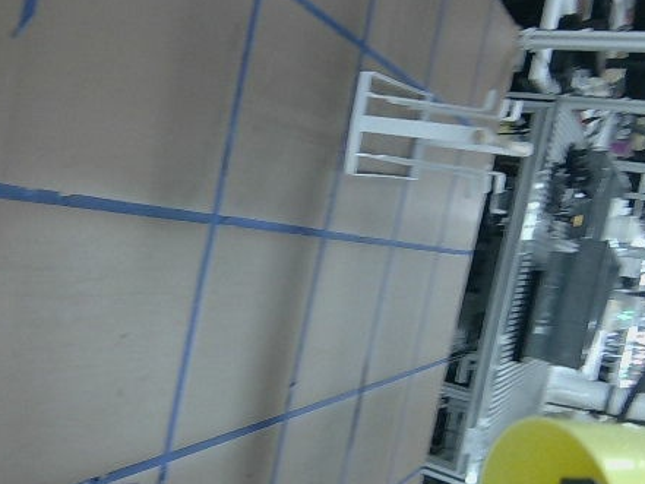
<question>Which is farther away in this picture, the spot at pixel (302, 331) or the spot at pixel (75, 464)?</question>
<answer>The spot at pixel (302, 331) is further.</answer>
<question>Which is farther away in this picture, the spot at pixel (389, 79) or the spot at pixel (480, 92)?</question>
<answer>The spot at pixel (480, 92) is further.</answer>
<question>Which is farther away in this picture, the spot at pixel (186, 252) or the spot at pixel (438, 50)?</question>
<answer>The spot at pixel (438, 50) is further.</answer>
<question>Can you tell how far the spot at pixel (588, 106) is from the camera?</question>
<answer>It's roughly 78.3 inches from the lens.</answer>
